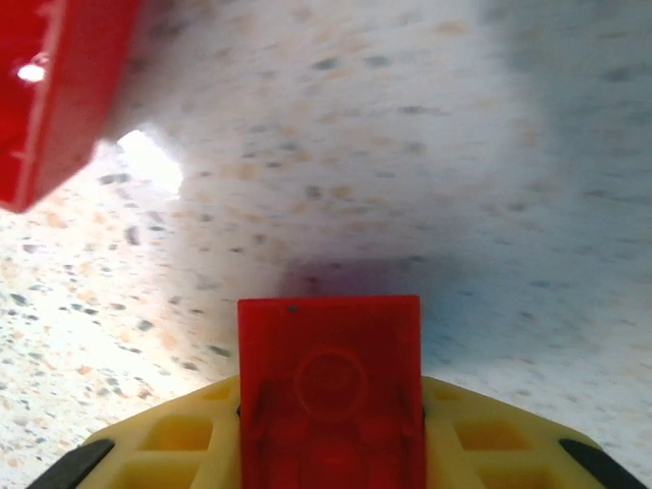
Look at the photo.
**Taking depth into account, what's the distance between the point at (465, 278) and the small red lego near (328, 409)? (in cm) Just the number.**
4.1

**Taking depth into account, what's the distance between the point at (195, 51) and the point at (199, 75)? (in cm) Just the number.**
0.4

**Taking depth into account, what's the distance between the point at (356, 119) and the point at (475, 47)? (in cm) Just the number.**
2.2

**Taking depth into account, what's the distance between the point at (336, 132) and the point at (609, 16)? (in cm) Just the number.**
4.7

**Need depth of the point at (199, 75) from the camera. (in cm) Just the number.**
6.3

**distance from camera to the point at (195, 51)? (in cm) Just the number.**
6.1

**How far does the point at (609, 16) lie from the point of view of this shot? (in cm) Just the number.**
6.3

